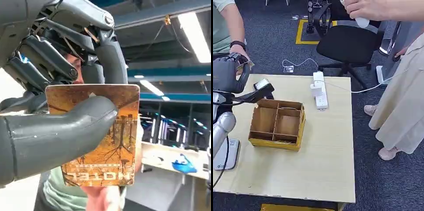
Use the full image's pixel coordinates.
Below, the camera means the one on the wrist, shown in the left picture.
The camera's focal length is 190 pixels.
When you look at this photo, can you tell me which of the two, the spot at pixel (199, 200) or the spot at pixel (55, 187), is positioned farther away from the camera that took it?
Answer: The spot at pixel (199, 200)
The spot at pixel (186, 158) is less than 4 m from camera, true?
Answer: Yes
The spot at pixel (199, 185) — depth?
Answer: Roughly 2.21 m
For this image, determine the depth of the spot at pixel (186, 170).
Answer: Roughly 2.30 m
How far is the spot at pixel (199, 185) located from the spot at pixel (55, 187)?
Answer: Roughly 2.03 m
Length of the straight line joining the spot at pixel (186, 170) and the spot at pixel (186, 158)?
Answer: Roughly 0.15 m
